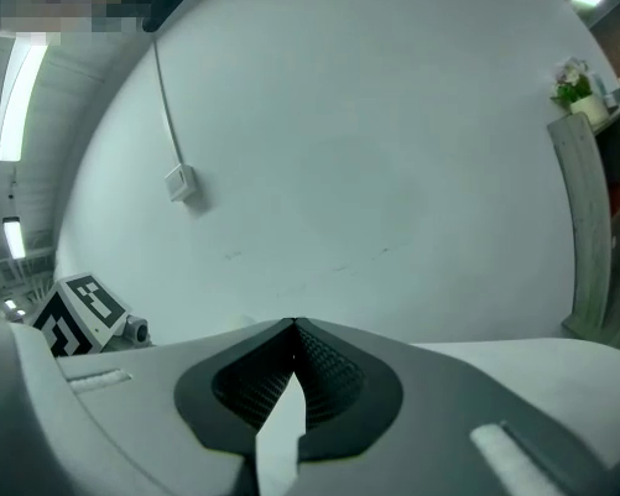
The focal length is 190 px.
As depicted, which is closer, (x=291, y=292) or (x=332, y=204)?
(x=332, y=204)

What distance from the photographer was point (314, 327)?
9.6cm

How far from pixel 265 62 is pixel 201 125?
261 mm

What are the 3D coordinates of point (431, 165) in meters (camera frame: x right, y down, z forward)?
(0.256, -0.168, 0.332)

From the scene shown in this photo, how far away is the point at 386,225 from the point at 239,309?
1.484ft

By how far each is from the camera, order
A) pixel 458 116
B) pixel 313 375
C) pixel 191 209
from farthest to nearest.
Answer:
pixel 191 209 → pixel 458 116 → pixel 313 375

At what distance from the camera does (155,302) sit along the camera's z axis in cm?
64.4

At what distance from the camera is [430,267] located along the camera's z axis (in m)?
0.372

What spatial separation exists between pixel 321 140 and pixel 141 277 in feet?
2.925

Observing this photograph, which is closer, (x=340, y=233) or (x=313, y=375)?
(x=313, y=375)

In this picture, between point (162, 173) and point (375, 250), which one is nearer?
point (375, 250)

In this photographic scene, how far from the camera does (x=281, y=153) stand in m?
0.402

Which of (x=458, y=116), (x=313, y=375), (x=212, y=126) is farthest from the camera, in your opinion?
(x=212, y=126)

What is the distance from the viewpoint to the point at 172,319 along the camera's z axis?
0.627 m

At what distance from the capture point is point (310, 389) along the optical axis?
0.090 m

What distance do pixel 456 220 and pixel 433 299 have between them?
18.2 centimetres

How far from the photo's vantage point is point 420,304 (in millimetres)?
392

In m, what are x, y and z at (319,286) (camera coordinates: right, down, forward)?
(0.024, 0.091, 0.441)

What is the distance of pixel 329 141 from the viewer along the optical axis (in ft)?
1.221

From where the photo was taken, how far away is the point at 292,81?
14.11 inches

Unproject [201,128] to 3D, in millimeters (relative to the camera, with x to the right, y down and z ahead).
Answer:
(-323, -353, 439)

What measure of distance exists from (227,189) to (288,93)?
0.294m

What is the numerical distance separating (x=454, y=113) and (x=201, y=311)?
0.893 m
